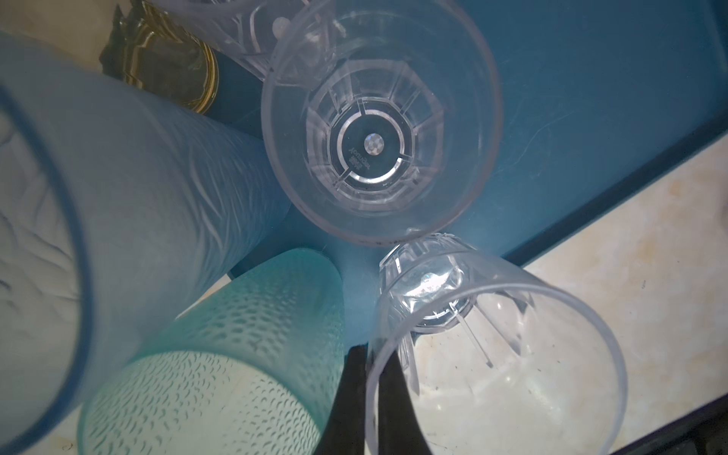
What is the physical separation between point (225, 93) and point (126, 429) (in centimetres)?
16.5

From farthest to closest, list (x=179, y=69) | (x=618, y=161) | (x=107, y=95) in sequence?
(x=618, y=161), (x=179, y=69), (x=107, y=95)

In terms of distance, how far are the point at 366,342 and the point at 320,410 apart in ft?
0.418

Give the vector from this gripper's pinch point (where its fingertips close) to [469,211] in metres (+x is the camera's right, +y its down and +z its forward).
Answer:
(0.075, -0.054, 0.093)

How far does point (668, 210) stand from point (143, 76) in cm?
39.0

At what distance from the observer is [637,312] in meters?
0.212

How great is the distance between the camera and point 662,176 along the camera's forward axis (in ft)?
0.599

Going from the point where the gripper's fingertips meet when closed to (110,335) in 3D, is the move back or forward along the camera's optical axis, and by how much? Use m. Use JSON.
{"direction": "back", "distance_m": 0.048}

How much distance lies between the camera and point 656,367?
22.0cm

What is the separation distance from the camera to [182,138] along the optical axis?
0.072 metres

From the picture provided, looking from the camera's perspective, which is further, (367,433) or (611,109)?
(611,109)

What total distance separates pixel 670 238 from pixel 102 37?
42.9cm

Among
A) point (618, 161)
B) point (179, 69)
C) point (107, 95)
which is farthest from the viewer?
point (618, 161)

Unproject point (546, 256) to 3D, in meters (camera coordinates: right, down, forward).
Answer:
(0.140, 0.029, 0.201)

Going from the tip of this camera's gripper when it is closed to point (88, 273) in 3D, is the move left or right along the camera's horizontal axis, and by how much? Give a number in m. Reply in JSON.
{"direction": "left", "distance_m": 0.044}

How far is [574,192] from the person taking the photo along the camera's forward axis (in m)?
0.190

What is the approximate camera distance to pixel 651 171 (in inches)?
7.42

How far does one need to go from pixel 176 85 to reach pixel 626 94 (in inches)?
12.11

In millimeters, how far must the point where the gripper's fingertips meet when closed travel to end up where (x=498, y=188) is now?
149

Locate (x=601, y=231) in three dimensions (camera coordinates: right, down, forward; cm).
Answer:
(18.3, 1.1, 20.0)

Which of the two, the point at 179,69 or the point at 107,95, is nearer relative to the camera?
the point at 107,95

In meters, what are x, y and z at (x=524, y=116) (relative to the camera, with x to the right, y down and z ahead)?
(0.110, -0.066, 0.179)

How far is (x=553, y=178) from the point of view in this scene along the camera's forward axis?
0.613 ft

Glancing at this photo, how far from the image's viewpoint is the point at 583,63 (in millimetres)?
176

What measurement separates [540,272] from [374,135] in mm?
165

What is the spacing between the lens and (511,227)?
191 millimetres
